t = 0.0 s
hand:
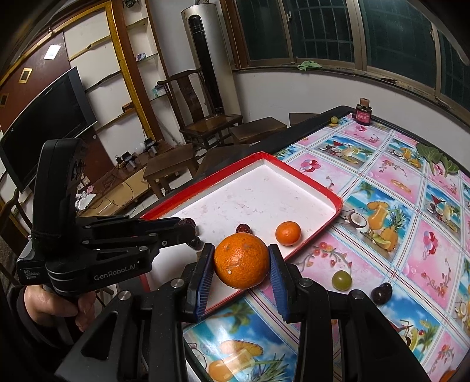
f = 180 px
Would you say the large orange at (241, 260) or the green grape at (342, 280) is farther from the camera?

That would be the green grape.

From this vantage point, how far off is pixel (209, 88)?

Roughly 1.54 m from the viewpoint.

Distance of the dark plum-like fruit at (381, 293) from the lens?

Looks like 0.14 m.

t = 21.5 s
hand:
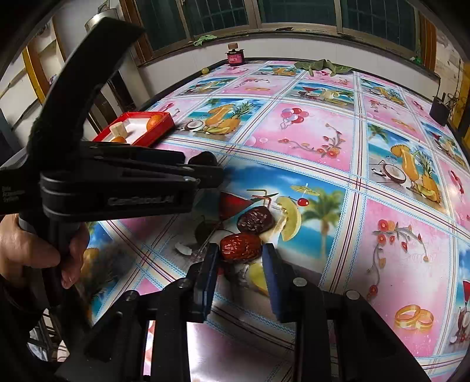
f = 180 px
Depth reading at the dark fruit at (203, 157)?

Somewhere near 0.17 m.

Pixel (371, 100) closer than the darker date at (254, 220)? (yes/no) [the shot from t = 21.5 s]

No.

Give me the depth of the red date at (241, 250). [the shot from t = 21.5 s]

The depth is 0.12 m.

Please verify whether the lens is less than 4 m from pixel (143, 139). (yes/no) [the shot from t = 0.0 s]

Yes.

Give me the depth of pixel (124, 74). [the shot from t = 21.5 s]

Somewhere near 1.23 m.

